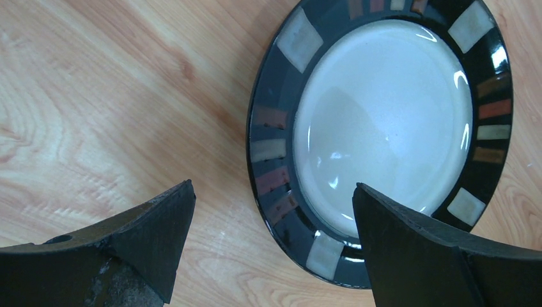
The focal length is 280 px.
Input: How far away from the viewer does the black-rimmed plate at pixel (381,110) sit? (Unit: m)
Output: 0.199 m.
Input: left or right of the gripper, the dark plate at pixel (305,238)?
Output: Right.
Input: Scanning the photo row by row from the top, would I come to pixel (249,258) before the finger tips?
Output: No.
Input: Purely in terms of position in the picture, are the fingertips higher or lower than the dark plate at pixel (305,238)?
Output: Higher.
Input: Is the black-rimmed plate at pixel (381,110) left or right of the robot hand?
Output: Right.
